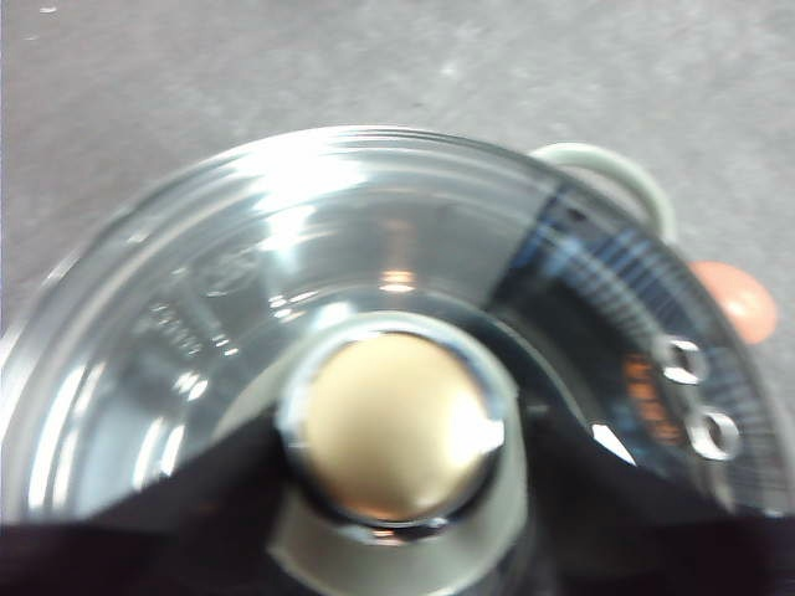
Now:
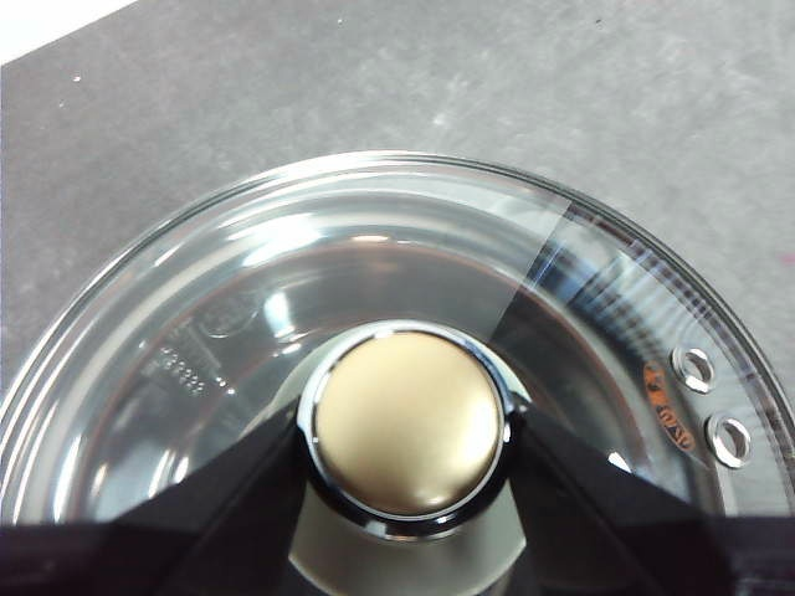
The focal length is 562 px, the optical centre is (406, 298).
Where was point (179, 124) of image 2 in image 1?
[164, 64]
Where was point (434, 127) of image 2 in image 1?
[442, 76]
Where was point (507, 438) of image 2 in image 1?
moved
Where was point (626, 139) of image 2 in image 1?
[647, 97]
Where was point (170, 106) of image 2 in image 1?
[154, 43]
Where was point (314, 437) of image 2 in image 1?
moved
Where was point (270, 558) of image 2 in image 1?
on the gripper
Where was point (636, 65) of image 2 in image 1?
[658, 18]
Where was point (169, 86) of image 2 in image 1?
[152, 21]
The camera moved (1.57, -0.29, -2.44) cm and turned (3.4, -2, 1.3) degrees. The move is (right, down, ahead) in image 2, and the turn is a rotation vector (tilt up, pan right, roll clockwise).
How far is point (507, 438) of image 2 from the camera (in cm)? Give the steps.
Same point in image 1: it moved, so can't triangulate
Estimated depth ≈ 11.5 cm
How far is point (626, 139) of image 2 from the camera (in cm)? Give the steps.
Same point in image 1: (647, 97)
Lens distortion: small
Without the rotation = (647, 97) rotated by (-3.4, 2, -1.3) degrees = (661, 126)
Shift in x = 661 − 626 = 35 px
Pixels from centre = 661 − 406 = 255 px
Depth = (focal length × move right − pixels from centre × move ahead) ÷ shift = (562 × 1.57 − 255 × (-2.44)) ÷ 35 = (882.34 − (-622.2)) ÷ 35 = 1504.54 ÷ 35 = 43.0 cm
